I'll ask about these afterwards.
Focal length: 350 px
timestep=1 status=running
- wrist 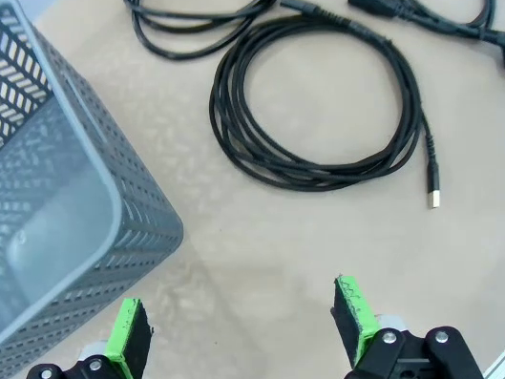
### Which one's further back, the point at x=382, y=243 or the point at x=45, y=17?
The point at x=45, y=17

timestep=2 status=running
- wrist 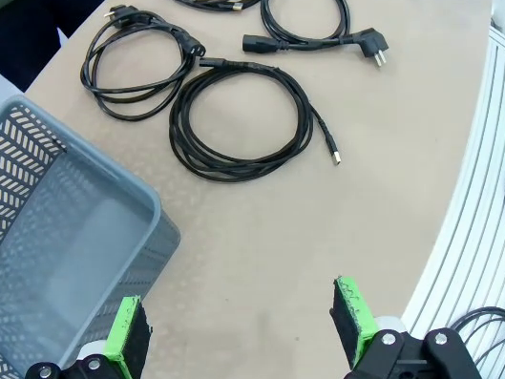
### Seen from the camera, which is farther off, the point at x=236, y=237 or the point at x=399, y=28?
The point at x=399, y=28

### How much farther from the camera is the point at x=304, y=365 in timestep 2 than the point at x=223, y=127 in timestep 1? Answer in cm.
7.2 cm

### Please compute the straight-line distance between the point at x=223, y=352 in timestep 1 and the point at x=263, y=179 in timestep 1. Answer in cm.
13.9 cm

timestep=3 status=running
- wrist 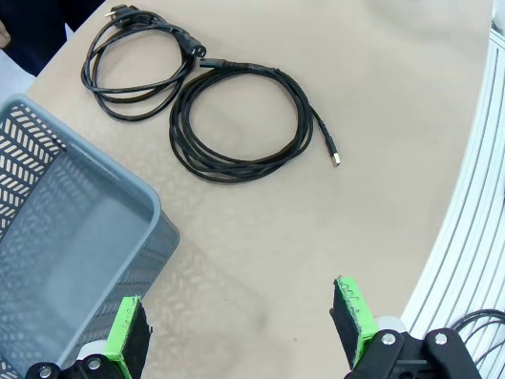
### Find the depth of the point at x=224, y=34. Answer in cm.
45.1 cm

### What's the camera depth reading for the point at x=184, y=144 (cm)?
39.4 cm

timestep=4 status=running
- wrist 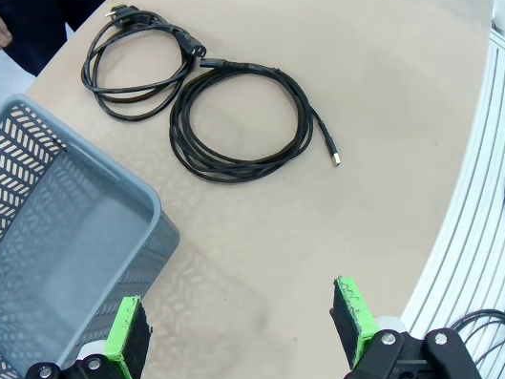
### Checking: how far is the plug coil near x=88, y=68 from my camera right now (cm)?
41.9 cm

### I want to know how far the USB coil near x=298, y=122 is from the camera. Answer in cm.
40.2 cm

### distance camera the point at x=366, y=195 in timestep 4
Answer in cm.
38.9 cm

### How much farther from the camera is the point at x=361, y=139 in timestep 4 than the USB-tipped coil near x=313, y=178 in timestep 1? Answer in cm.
15.4 cm

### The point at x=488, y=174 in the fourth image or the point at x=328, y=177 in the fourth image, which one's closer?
The point at x=328, y=177 in the fourth image

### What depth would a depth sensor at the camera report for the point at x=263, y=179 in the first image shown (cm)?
25.8 cm

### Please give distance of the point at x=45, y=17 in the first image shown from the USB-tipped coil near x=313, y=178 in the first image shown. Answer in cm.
36.3 cm

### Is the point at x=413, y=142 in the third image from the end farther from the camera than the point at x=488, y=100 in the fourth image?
No

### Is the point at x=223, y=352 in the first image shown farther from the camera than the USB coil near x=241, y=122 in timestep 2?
No

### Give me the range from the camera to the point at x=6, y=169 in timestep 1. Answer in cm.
29.6 cm

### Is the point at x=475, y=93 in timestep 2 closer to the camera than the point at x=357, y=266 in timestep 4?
No

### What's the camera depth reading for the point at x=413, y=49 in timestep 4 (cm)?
44.7 cm

